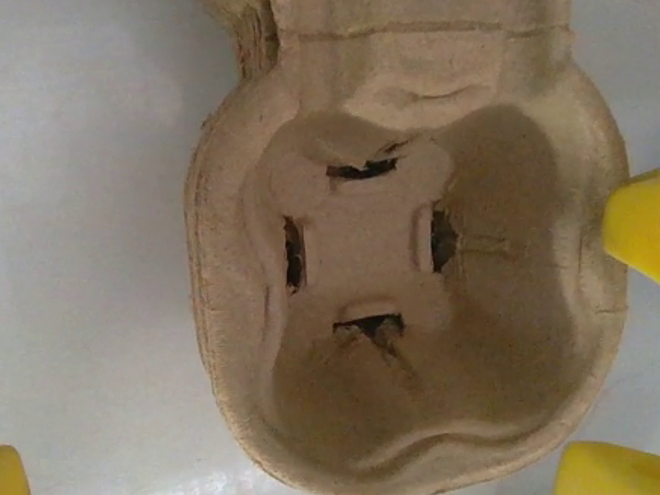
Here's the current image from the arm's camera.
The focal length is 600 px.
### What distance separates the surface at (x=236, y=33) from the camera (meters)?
Estimated at 0.142 m.

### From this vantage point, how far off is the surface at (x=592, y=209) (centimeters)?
About 15.2 cm from the camera.

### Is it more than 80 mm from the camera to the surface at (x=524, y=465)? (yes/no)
Yes

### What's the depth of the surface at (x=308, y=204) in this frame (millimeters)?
Looks like 165 mm.

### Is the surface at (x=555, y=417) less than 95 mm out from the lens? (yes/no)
No

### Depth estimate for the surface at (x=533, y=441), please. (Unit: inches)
Maybe 6.1 in.

